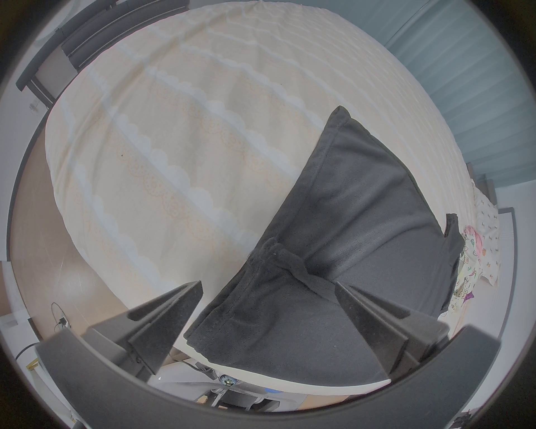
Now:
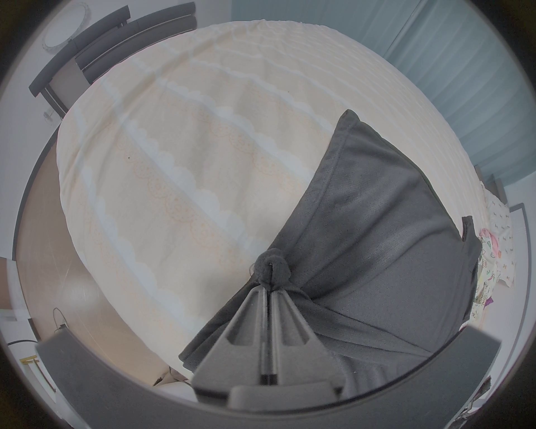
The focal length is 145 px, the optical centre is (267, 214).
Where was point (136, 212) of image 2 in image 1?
[135, 211]
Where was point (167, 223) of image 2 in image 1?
[166, 220]
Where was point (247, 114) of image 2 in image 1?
[238, 109]
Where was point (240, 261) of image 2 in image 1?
[233, 251]
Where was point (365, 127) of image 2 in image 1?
[355, 124]
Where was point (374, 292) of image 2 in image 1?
[351, 280]
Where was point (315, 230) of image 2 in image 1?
[299, 225]
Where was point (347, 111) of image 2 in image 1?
[339, 107]
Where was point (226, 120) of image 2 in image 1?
[217, 116]
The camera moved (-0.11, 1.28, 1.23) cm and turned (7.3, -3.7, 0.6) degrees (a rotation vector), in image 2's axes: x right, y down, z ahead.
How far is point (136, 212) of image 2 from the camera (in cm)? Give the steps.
Match in image 1: (135, 211)
Lens distortion: too large to triangulate
Depth by eye ≈ 9.6 cm
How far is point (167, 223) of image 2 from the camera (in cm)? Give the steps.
Match in image 1: (166, 220)
Lens distortion: too large to triangulate
Depth by eye ≈ 10.0 cm
